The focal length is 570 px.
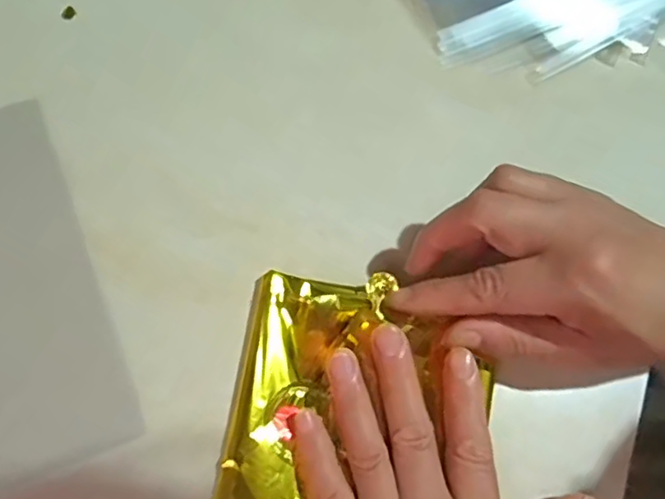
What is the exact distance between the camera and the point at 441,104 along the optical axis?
13.15 inches

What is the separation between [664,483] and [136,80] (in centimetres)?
37.2

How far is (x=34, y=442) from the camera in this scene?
0.245m

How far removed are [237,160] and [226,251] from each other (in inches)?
1.99

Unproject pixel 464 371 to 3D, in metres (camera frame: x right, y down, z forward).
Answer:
(0.060, 0.056, 0.263)

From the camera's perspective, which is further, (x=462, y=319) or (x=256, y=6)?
(x=256, y=6)

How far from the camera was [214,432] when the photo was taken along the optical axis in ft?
0.841

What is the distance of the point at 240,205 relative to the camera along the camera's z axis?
295 mm

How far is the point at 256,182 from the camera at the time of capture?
300 millimetres

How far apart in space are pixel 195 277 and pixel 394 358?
0.105m

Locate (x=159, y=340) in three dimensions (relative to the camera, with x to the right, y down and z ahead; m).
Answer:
(-0.083, 0.044, 0.264)

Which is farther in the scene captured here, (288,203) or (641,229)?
(288,203)

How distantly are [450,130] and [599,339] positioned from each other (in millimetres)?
139

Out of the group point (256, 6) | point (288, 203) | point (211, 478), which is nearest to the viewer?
point (211, 478)

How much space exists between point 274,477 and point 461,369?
0.098m

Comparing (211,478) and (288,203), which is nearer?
(211,478)

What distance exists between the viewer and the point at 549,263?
246 millimetres

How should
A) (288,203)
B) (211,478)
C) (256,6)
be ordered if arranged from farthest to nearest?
(256,6) > (288,203) > (211,478)

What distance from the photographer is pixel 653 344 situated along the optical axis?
24.5cm

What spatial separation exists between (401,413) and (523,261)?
84mm

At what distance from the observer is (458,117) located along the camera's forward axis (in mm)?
334

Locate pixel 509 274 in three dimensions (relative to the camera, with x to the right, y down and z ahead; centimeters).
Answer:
(7.6, 1.1, 25.3)

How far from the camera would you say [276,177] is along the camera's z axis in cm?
30.3
